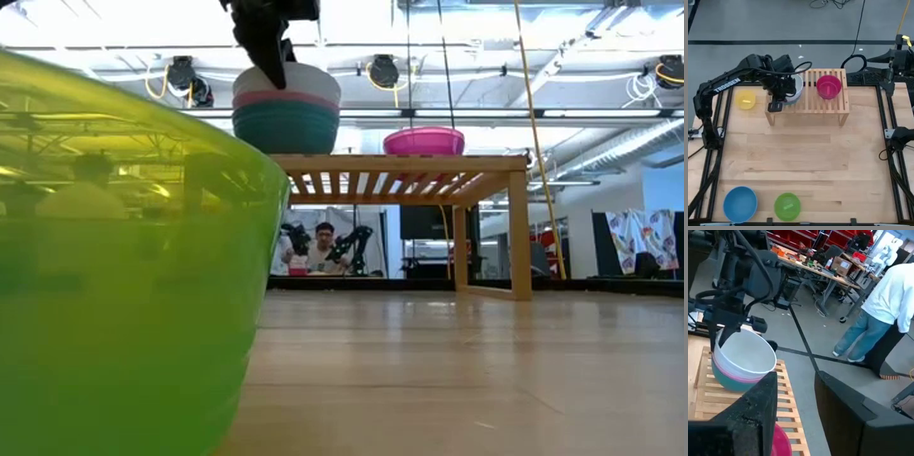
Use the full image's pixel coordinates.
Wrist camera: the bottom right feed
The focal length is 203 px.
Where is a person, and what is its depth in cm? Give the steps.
Location: (888, 311)
Edge pixels: (871, 292), (911, 318)
Size in pixels = sqrt((911 - 871)^2 + (318 - 292)^2) = 48 px
True size ≈ 50.8 cm
Depth = focal length * true size / size in pixels = 203 * 50.8 / 48 = 214.8 cm
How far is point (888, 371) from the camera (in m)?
3.21
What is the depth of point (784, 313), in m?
3.33
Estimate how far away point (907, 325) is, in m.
2.21
